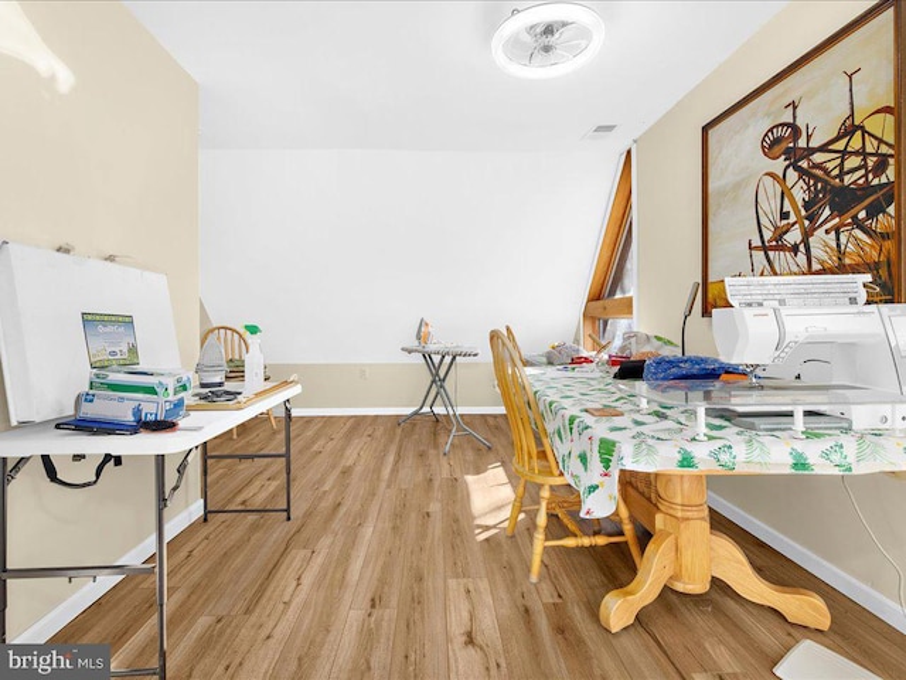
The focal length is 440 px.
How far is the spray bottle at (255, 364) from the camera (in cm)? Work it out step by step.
Opposite edges: (254, 325), (254, 393)
Actual span ≈ 28.3 cm
Span in pixels = 393 - 325 = 68 px
Depth = focal length × actual span / span in pixels = 440 × 28.3 / 68 = 183.1 cm
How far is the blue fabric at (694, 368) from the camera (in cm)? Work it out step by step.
Opposite edges: (643, 371), (744, 368)
Actual span ≈ 34.5 cm
Span in pixels = √((744 - 643)² + (371 - 368)²) = 101 px
Depth = focal length × actual span / span in pixels = 440 × 34.5 / 101 = 150.3 cm
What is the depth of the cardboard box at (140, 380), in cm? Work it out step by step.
Opposite edges: (89, 377), (192, 386)
Actual span ≈ 29.2 cm
Span in pixels = √((192 - 89)² + (386 - 377)²) = 103 px
Depth = focal length × actual span / span in pixels = 440 × 29.2 / 103 = 124.7 cm
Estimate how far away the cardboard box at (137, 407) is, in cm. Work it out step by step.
Opposite edges: (75, 405), (186, 410)
Actual span ≈ 30.5 cm
Span in pixels = √((186 - 75)² + (410 - 405)²) = 111 px
Depth = focal length × actual span / span in pixels = 440 × 30.5 / 111 = 120.9 cm
